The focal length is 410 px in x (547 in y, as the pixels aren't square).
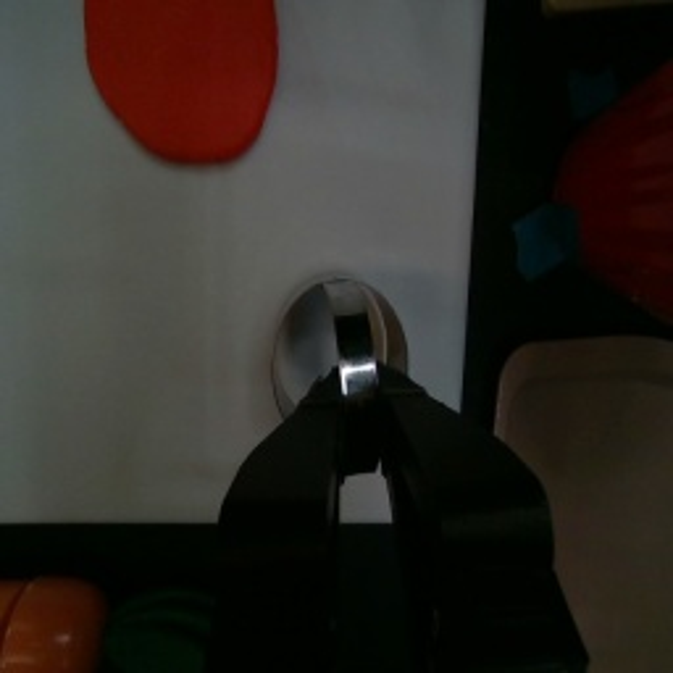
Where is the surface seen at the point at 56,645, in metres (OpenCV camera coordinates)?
(-0.132, 0.110, 0.195)

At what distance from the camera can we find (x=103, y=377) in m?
0.205

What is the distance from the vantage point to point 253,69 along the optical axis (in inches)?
7.63

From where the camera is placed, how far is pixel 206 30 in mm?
190

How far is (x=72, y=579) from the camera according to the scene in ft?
0.693

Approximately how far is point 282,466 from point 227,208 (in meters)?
0.142

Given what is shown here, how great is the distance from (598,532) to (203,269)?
0.247 metres

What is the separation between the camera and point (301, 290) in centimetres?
20.9

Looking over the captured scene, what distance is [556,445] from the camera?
0.229 m

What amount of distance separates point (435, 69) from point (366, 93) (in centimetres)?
3.6

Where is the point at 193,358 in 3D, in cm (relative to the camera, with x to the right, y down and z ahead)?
(-7.1, 0.8, 20.8)

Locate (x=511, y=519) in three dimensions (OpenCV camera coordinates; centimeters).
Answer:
(3.1, 2.4, 7.1)

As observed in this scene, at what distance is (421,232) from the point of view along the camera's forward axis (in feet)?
0.695

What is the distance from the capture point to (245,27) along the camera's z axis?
0.191m

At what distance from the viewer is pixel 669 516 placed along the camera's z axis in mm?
240

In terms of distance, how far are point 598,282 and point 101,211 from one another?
0.848ft

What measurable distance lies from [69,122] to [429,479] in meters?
0.206

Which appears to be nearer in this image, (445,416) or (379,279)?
(445,416)

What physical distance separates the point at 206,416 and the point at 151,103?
0.116 m

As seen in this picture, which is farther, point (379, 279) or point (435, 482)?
point (379, 279)
